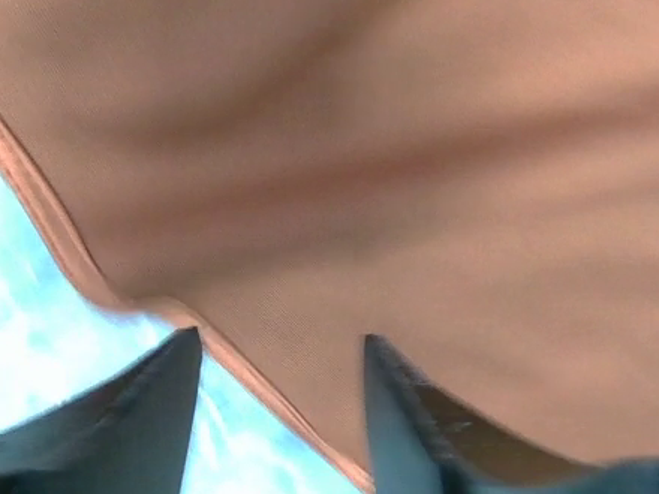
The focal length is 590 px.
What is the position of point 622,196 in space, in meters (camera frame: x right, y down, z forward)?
(0.084, -0.014, 0.172)

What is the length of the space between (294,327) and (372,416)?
0.185 ft

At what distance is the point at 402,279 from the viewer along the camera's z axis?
17.3 centimetres

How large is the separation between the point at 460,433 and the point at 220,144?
88 mm

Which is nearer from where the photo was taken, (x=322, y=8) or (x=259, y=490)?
(x=322, y=8)

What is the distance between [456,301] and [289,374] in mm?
57

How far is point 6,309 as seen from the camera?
0.15m

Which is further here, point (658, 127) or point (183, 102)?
point (658, 127)

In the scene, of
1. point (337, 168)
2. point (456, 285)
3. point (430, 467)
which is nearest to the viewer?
point (430, 467)

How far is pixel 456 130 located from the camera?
5.94 inches

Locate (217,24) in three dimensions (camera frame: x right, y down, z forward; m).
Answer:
(-0.024, -0.047, 0.126)

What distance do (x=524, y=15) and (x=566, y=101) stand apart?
0.086 feet

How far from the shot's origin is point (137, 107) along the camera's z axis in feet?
0.43

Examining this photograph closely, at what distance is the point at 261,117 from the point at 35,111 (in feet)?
0.17

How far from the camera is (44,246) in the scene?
145 millimetres

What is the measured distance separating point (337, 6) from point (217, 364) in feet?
0.35

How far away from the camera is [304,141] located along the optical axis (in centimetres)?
14.4

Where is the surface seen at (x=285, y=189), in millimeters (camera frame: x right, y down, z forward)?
(-11, -15, 150)

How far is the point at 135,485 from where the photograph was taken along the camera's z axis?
0.291 ft

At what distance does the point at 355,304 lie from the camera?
0.17 meters

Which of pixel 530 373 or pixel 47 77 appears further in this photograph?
pixel 530 373

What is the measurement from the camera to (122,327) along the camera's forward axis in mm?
163

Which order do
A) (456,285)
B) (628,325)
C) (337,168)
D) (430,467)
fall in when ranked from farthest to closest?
(628,325)
(456,285)
(337,168)
(430,467)
